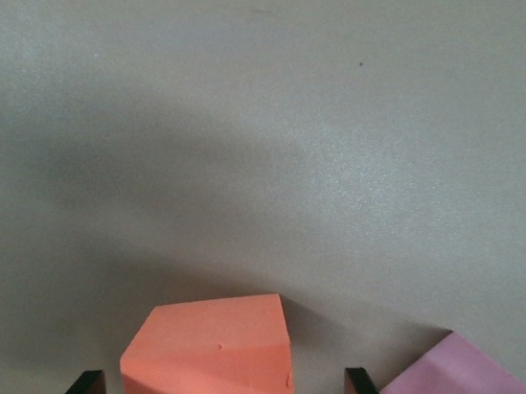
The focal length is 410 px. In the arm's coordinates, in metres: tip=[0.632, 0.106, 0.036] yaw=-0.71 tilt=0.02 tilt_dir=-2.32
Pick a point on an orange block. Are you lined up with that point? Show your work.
Orange block: at (207, 369)
Spot straight below the gripper: (226, 374)
Error right in the picture: about -0.005 m
Error up in the picture: about 0.014 m
Picture right, in the arm's axes = (cos(yaw), sin(yaw)) = (cos(-0.71), sin(-0.71)) = (0.758, -0.652)
Picture up, in the arm's axes = (-sin(yaw), cos(yaw)) = (0.652, 0.758)
Move = error right * picture right + error up * picture up = -0.005 * (0.758, -0.652) + 0.014 * (0.652, 0.758) = (0.005, 0.014) m
Target = tip + move = (0.632, 0.106) + (0.005, 0.014) = (0.637, 0.120) m
Distance to move = sqrt(0.005^2 + 0.014^2) = 0.015 m
Lined up (within 0.02 m)? 0.015 < 0.02, so yes
